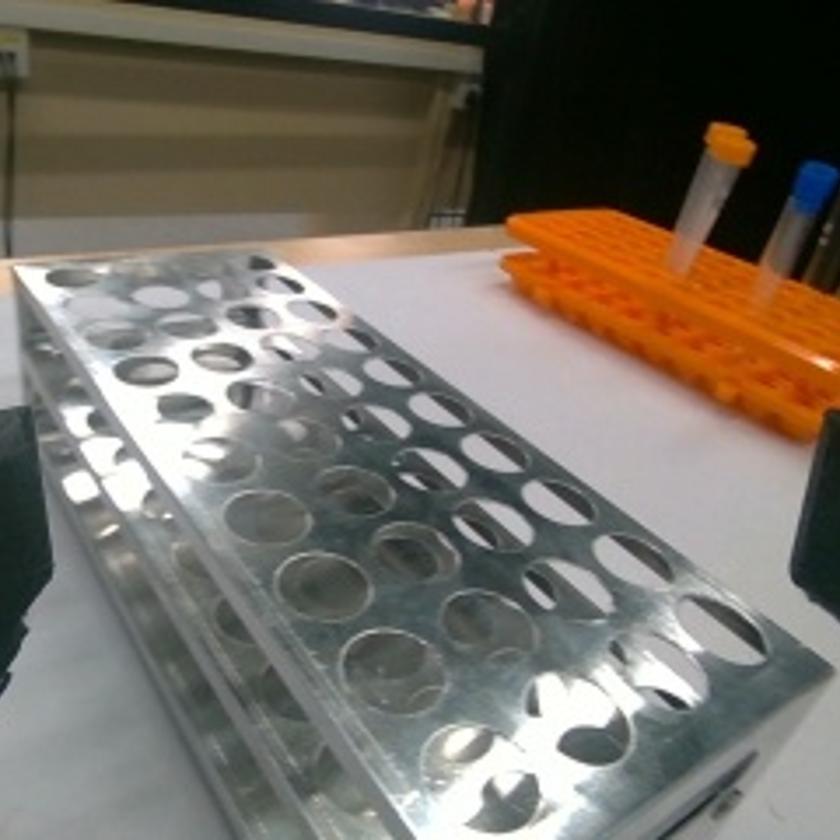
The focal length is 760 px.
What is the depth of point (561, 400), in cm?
40.5
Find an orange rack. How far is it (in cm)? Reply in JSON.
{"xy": [785, 351], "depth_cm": 38.9}
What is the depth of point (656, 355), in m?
0.46
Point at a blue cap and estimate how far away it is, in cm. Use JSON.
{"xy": [817, 183], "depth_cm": 36.5}
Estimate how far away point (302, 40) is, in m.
1.52
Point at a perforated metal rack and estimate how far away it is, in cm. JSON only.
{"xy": [456, 666], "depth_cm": 14.0}
